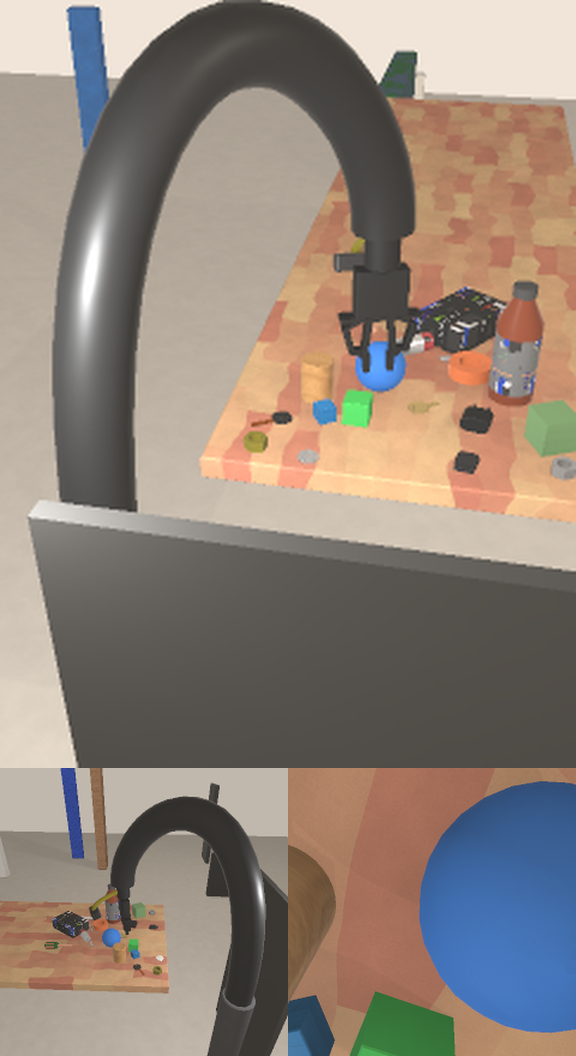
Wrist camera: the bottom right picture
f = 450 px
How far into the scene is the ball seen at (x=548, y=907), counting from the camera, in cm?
About 9.0 cm.

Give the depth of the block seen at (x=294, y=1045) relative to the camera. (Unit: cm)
About 15.6 cm.

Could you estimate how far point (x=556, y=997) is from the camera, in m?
About 0.096 m.

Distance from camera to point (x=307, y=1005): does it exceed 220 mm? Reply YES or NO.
NO.

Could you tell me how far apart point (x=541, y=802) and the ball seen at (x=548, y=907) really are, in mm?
About 26 mm.

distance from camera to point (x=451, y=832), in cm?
About 11.1 cm.

